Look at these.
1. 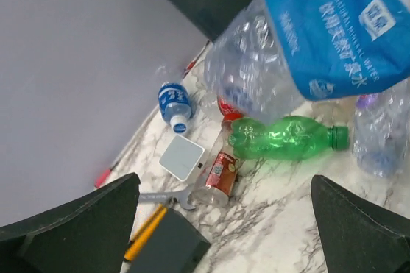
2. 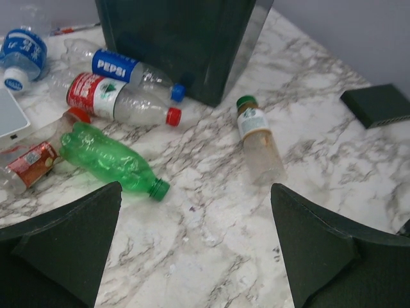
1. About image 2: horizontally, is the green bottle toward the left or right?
left
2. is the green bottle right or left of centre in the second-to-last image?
right
